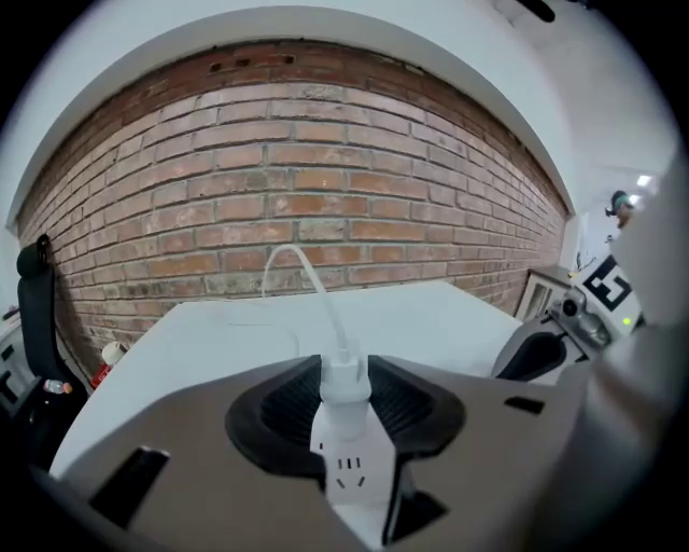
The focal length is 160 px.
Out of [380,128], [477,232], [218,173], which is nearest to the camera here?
[218,173]

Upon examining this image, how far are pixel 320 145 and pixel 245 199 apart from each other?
21.0cm

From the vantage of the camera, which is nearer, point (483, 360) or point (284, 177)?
point (483, 360)

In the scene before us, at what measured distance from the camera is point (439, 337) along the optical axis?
24.6 centimetres

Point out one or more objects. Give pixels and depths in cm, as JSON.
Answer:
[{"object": "charger", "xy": [345, 414], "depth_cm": 8.8}, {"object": "brick wall", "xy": [322, 195], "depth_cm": 35.1}]

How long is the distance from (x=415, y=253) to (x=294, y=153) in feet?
1.358

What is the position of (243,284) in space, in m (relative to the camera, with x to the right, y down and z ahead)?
(-0.249, 0.019, 0.367)

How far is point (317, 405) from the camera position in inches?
3.50

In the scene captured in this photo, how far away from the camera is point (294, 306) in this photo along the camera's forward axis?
34.9cm

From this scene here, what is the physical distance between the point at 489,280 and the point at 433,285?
1.424ft

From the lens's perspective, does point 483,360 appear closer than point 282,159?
Yes

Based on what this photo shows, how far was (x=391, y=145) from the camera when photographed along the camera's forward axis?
0.346m

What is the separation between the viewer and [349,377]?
87mm

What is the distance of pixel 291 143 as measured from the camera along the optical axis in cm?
29.6

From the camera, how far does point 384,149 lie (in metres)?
0.347

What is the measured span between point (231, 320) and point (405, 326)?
33.9 centimetres

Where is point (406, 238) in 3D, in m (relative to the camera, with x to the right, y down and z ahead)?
(0.176, -0.106, 0.438)

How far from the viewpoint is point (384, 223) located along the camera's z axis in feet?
1.341
